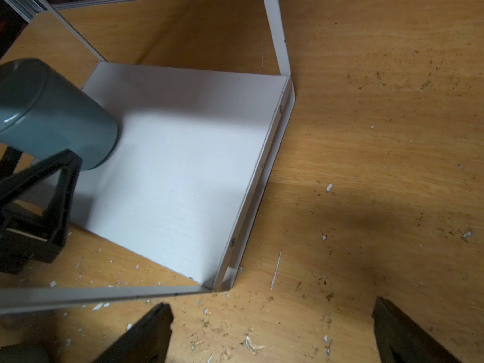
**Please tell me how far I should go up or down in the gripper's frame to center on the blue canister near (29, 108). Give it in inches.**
It's 2.6 inches up.

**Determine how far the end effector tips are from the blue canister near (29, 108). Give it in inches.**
My estimate: 8.9 inches.

